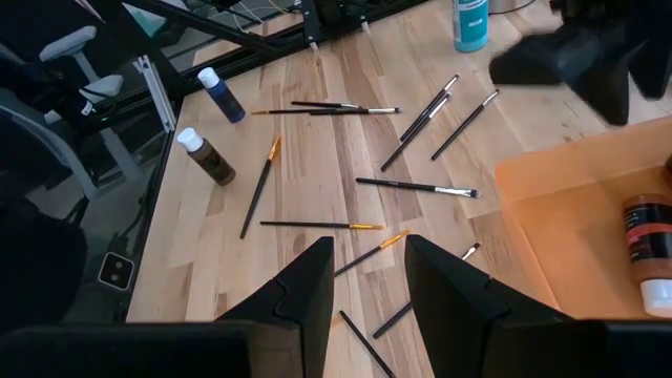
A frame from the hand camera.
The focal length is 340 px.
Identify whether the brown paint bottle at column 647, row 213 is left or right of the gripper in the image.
For alignment with the brown paint bottle at column 647, row 213, the direction of travel is right.
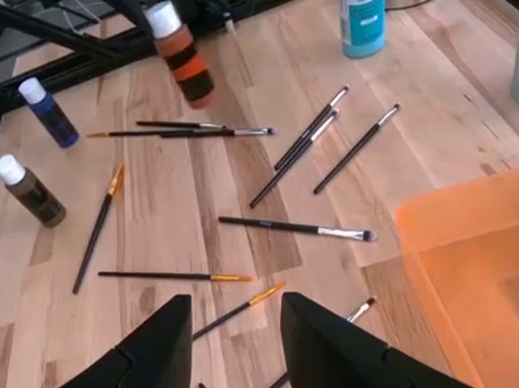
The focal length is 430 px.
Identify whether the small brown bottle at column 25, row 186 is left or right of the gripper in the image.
For alignment with the small brown bottle at column 25, row 186, the direction of travel is left.
